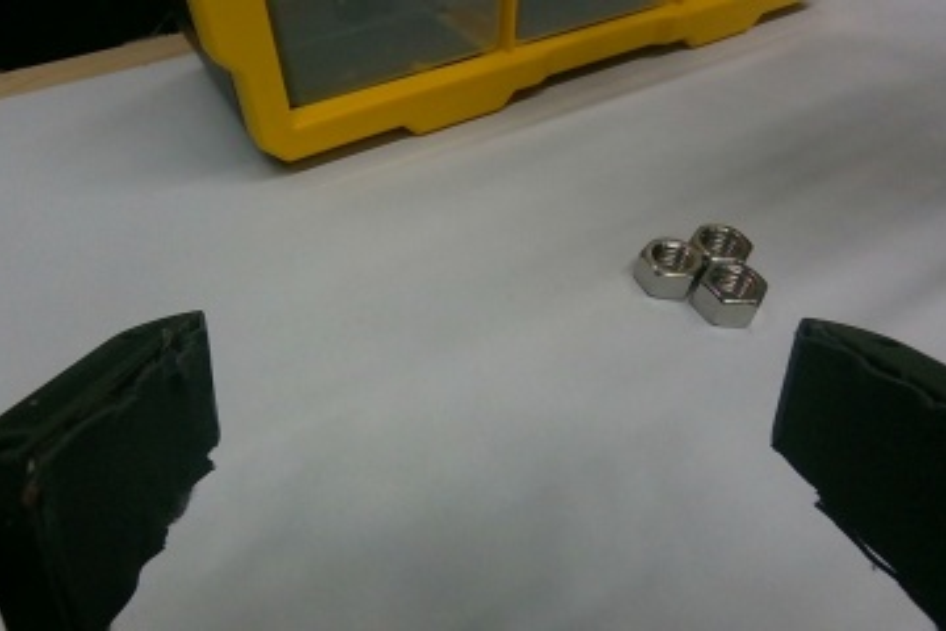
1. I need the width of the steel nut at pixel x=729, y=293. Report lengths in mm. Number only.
20
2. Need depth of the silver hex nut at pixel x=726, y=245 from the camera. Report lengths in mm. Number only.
210
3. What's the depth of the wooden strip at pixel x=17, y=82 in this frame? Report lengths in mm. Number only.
342
